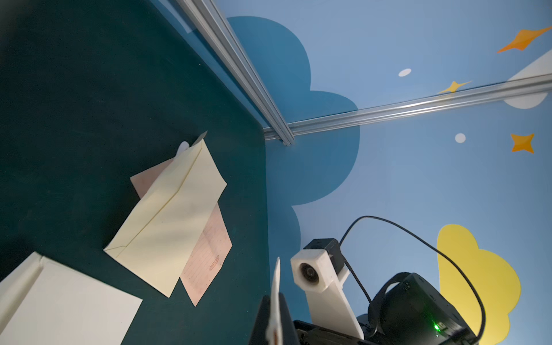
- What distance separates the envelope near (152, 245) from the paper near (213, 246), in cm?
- 12.9 centimetres.
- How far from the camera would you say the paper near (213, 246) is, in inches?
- 14.1 inches.
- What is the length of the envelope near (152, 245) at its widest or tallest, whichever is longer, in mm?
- 206 millimetres.
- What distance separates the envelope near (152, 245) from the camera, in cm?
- 24.0 centimetres.
